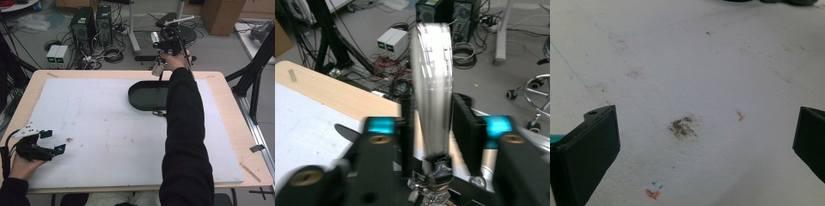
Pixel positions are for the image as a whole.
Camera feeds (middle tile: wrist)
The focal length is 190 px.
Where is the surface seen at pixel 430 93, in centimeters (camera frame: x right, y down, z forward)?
(0.9, -0.5, 9.8)

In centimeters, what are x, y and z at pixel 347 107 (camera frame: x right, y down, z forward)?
(-15.2, 1.1, 44.0)

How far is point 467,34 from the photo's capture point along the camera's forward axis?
1.50m

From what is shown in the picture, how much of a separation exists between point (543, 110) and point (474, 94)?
0.39 meters

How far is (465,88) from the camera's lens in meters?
1.27

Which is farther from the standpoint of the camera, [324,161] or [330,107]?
[330,107]

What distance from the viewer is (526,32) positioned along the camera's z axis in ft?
5.27

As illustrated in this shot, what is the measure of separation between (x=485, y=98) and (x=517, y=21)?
3.390 ft

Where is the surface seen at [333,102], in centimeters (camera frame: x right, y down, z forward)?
(-19.2, -0.1, 45.4)

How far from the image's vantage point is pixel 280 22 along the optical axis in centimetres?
188.3

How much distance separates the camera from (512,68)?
1.35 metres

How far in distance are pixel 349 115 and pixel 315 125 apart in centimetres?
7.0

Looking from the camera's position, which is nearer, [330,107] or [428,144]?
[428,144]

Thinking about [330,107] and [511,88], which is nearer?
[330,107]

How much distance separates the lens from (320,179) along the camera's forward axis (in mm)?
53

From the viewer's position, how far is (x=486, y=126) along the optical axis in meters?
0.08

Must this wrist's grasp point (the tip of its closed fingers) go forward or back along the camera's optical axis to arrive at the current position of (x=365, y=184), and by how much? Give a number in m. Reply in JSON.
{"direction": "back", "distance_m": 0.063}

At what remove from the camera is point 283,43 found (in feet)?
5.55

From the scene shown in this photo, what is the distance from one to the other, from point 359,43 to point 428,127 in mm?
1807

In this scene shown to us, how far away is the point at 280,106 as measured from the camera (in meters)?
0.44

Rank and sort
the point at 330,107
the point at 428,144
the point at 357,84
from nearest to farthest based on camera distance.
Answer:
1. the point at 428,144
2. the point at 330,107
3. the point at 357,84

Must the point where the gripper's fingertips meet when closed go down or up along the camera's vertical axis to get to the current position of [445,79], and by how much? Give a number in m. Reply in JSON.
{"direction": "up", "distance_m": 0.019}

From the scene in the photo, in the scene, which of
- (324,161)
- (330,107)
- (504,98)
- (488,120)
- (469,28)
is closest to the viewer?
(488,120)

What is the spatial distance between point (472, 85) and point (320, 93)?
1039 mm

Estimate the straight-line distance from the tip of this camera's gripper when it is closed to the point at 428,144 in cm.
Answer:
2.0

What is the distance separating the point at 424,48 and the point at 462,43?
1.57 meters

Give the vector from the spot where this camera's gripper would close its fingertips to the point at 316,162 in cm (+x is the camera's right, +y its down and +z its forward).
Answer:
(-18.5, 10.3, 22.9)
